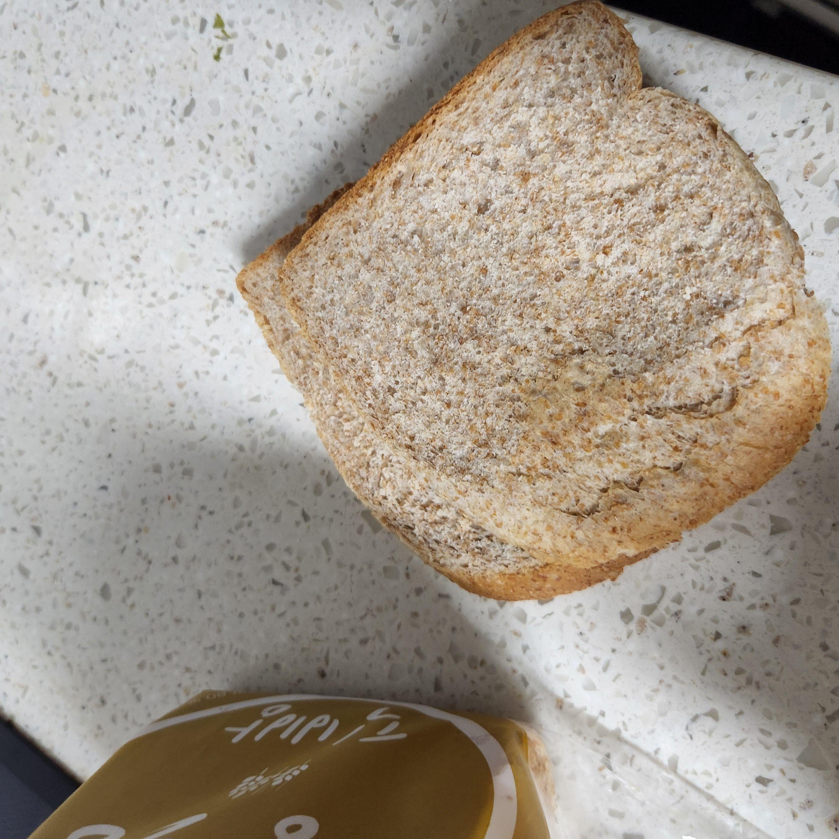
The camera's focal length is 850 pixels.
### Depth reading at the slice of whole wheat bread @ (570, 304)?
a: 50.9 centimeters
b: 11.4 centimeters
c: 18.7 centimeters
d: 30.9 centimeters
c

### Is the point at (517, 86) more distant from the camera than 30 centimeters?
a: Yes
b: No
b

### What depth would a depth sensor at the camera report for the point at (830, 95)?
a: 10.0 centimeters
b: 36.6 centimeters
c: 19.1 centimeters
c

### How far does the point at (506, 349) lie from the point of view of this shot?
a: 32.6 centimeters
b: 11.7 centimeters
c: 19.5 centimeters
c

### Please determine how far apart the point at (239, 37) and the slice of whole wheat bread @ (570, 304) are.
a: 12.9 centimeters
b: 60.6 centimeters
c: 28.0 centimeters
a

